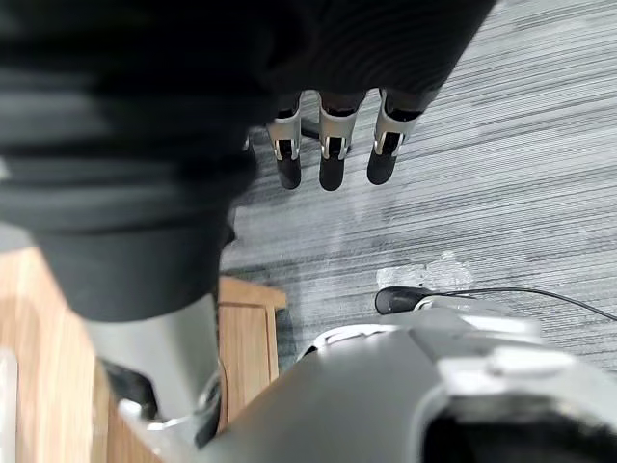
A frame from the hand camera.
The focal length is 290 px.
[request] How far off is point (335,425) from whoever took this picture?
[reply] 8.2cm
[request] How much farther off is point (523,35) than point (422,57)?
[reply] 60.5cm
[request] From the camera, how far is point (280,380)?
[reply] 10.4cm
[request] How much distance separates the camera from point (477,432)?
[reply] 13.7cm
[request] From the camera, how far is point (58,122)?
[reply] 4.2cm
